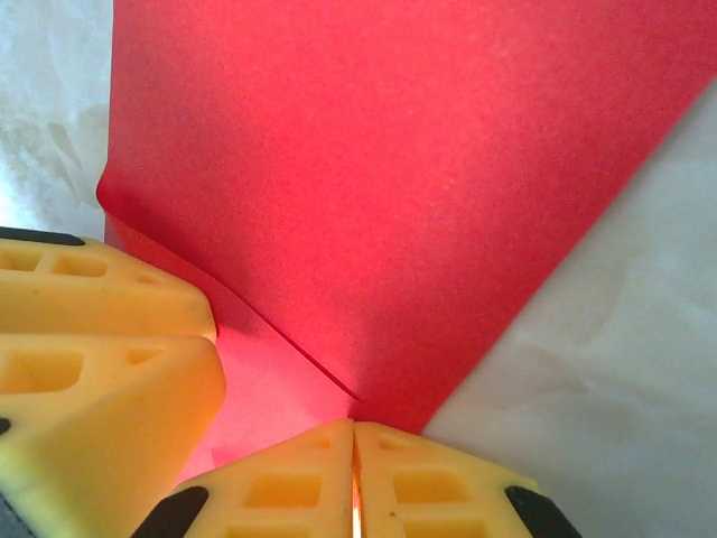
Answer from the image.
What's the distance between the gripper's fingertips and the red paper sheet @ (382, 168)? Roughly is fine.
My estimate: 0.06 metres.
